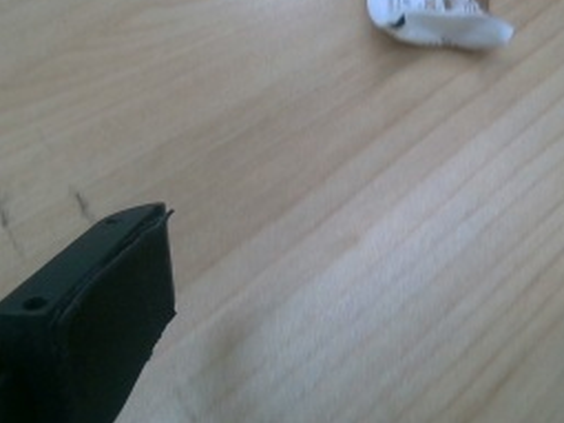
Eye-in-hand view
Input: What's the z-distance of pixel <18, 38> from the camera, in centimetres? A rough figure will do. Digits only.
Output: 19
Input: Estimate the distance from the camera to pixel <412, 408>. (Unit: centimetres) A rough figure will do. Digits only.
Output: 12
Input: How far away does pixel <494, 399> sit from the point where this was shot, in centimetres? A rough figure will do. Digits only.
Output: 12
Input: Can you see whether pixel <447, 49> or pixel <397, 395> is farther from the camera?
Output: pixel <447, 49>
Input: how far apart pixel <18, 38> and pixel <416, 264>
(Unit: centimetres) A rough figure will do. Digits only.
Output: 17
